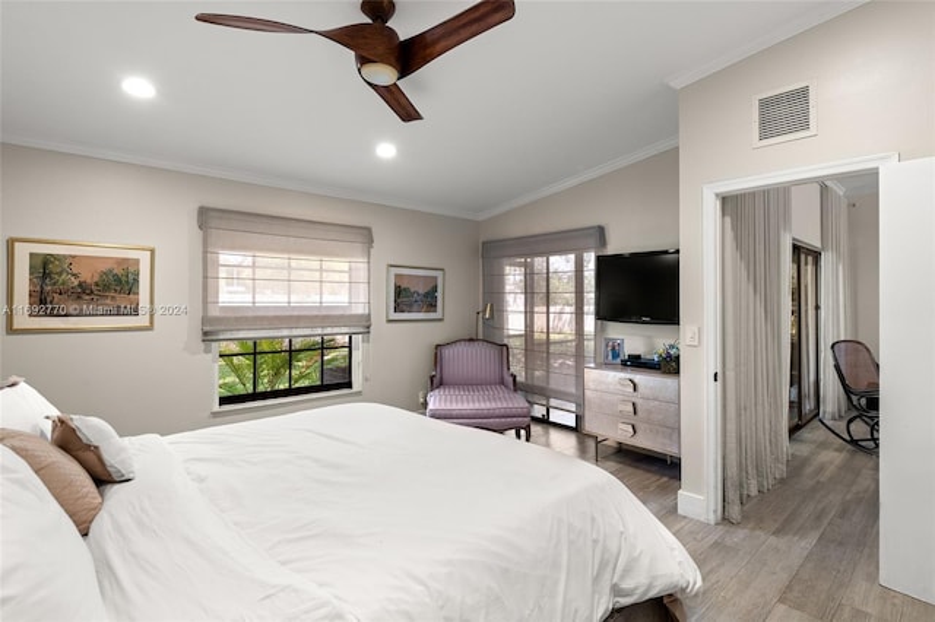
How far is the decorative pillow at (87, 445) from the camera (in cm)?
159.0
